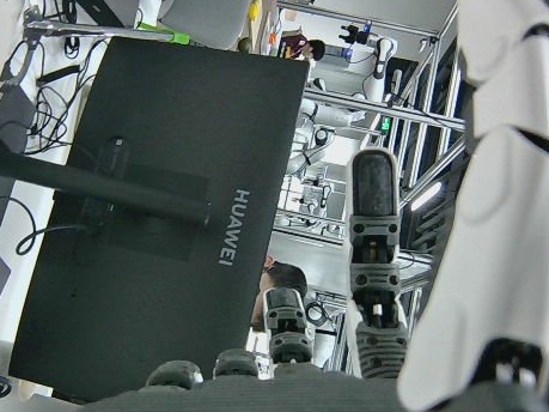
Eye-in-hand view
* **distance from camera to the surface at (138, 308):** 730 mm
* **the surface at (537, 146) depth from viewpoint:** 83 mm
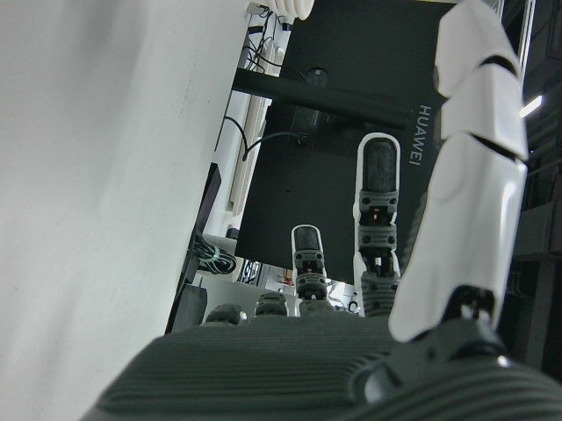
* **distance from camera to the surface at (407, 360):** 76 mm
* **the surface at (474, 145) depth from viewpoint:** 82 mm
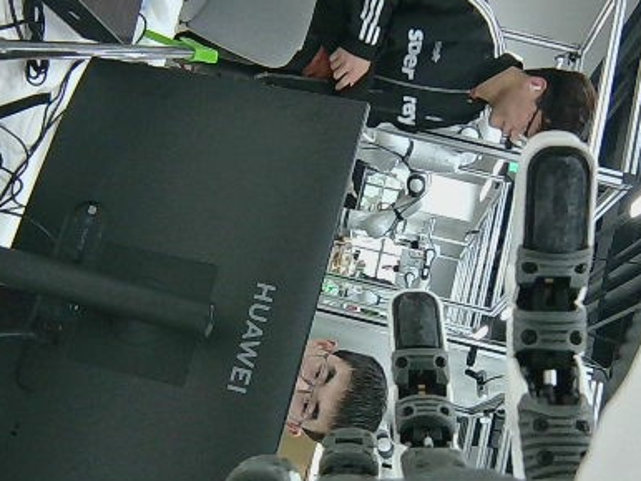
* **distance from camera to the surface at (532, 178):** 183 mm
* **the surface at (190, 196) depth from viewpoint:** 786 mm
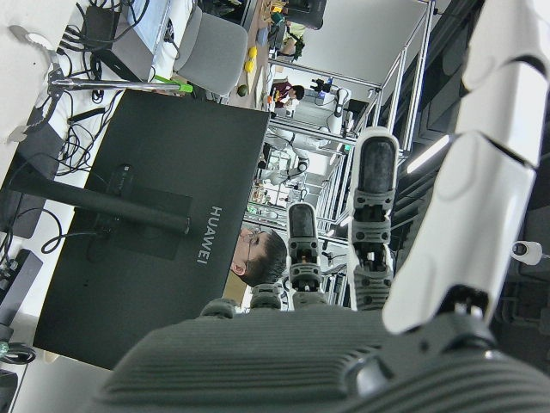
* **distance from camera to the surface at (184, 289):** 702 mm
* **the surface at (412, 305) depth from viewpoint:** 83 mm
